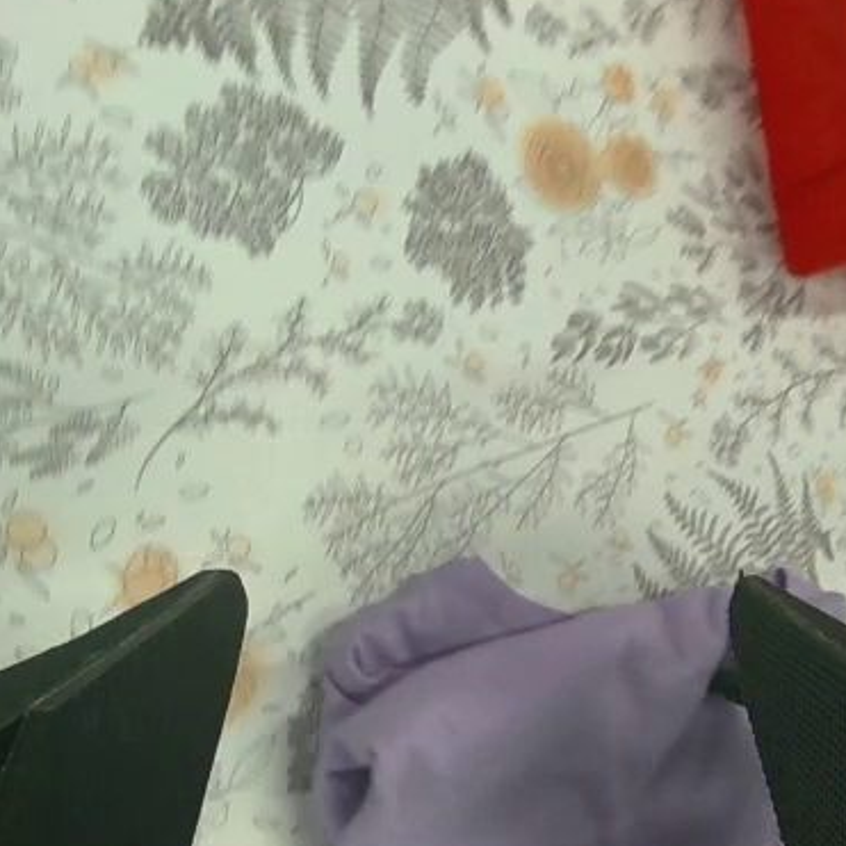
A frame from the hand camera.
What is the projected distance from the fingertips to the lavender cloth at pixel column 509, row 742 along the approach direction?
Approx. 56 millimetres.

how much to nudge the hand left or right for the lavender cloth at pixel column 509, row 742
I'd say 9 millimetres to the right.

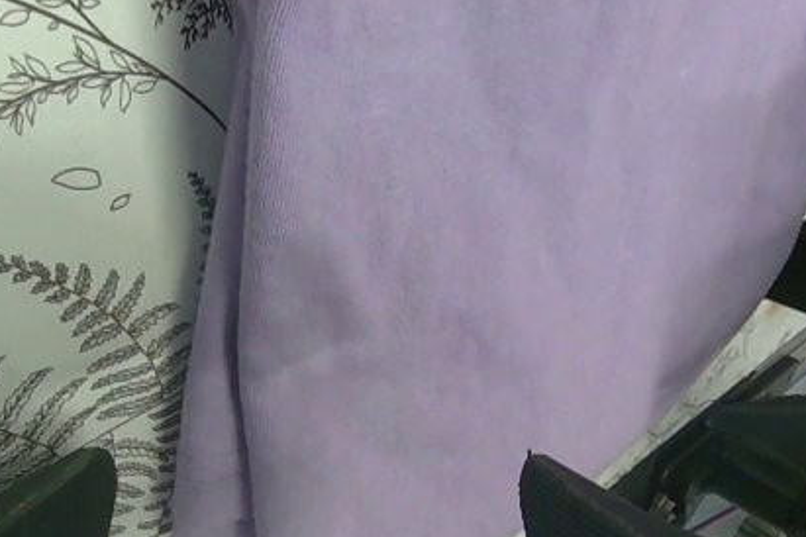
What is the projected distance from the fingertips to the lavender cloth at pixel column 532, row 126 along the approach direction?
Approx. 74 millimetres.

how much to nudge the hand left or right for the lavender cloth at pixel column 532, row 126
I'd say 50 millimetres to the right.

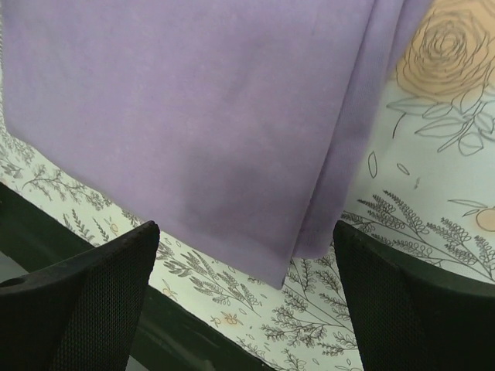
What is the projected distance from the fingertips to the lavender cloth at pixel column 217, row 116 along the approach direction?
Approx. 46 millimetres.

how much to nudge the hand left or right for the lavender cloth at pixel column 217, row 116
I'd say 14 millimetres to the left.

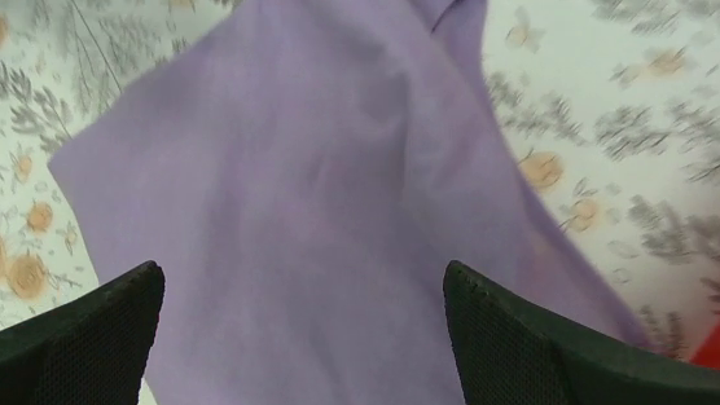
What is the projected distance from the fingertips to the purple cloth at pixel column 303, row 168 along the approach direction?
Approx. 103 millimetres.

